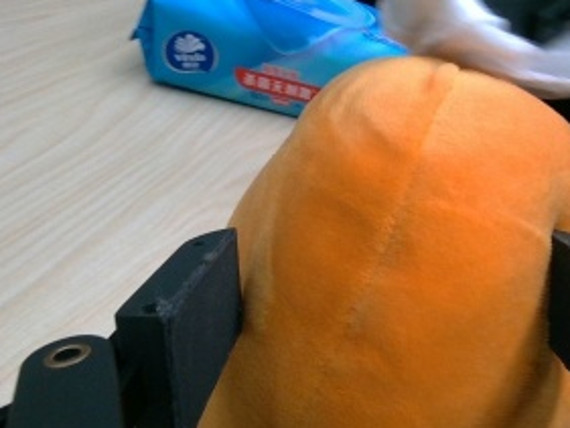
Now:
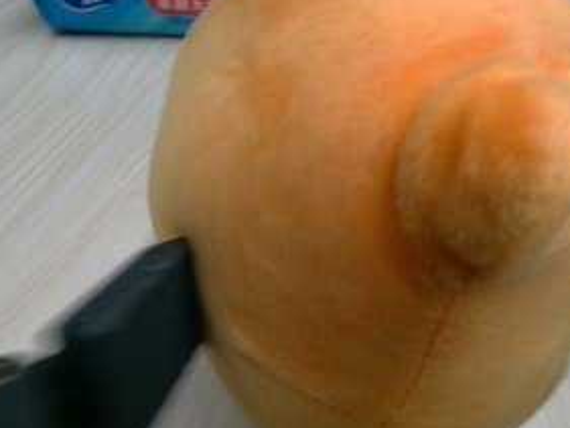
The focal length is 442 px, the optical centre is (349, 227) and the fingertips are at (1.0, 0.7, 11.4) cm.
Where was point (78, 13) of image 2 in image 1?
[176, 72]
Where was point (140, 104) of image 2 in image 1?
[206, 165]
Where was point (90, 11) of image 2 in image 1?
[187, 73]
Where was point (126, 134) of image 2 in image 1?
[187, 191]
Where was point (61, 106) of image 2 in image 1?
[140, 151]
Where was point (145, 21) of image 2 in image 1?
[229, 90]
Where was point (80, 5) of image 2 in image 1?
[180, 67]
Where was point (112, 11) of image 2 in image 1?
[205, 77]
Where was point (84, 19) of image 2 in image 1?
[180, 78]
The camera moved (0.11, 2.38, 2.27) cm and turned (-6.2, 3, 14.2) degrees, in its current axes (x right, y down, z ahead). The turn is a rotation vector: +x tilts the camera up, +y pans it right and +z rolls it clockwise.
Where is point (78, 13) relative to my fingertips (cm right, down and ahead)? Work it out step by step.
In image 1: (176, 72)
Lens distortion: small
Without the rotation = (176, 72) rotated by (6.2, -3, -14.2) degrees = (100, 66)
Disparity in y = 66 − 13 = 53 px
Pixels from centre = 66 − 227 = -161 px
Depth = (focal length × move down − pixels from centre × move ahead) ÷ disparity = (442 × 2.38 − (-161) × 2.27) ÷ 53 = (1051.96 − (-365.47)) ÷ 53 = 1417.43 ÷ 53 = 26.7 cm
Right of the camera ≈ -16.5 cm
Down from the camera ≈ -13.2 cm
Offset = (right, down, depth) − fingertips = (-16.5, -13.2, 26.7) − (1.0, 0.7, 11.4) = (-17.5, -13.9, 15.3) cm
Between the fingers? no
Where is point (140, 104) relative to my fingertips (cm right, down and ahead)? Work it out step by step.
In image 1: (206, 165)
Lens distortion: small
Without the rotation = (206, 165) rotated by (6.2, -3, -14.2) degrees = (160, 156)
Disparity in y = 156 − 104 = 52 px
Pixels from centre = 156 − 227 = -71 px
Depth = (focal length × move down − pixels from centre × move ahead) ÷ disparity = (442 × 2.38 − (-71) × 2.27) ÷ 52 = (1051.96 − (-161.17)) ÷ 52 = 1213.13 ÷ 52 = 23.3 cm
Right of the camera = (x − centre x) × depth ÷ focal length = (140 − 349) × 23.3 ÷ 442 = -11.0 cm
Down from the camera = (y − centre y) × depth ÷ focal length = (104 − 227) × 23.3 ÷ 442 = -6.5 cm
Offset = (right, down, depth) − fingertips = (-11.0, -6.5, 23.3) − (1.0, 0.7, 11.4) = (-12.0, -7.2, 11.9) cm
Between the fingers? no
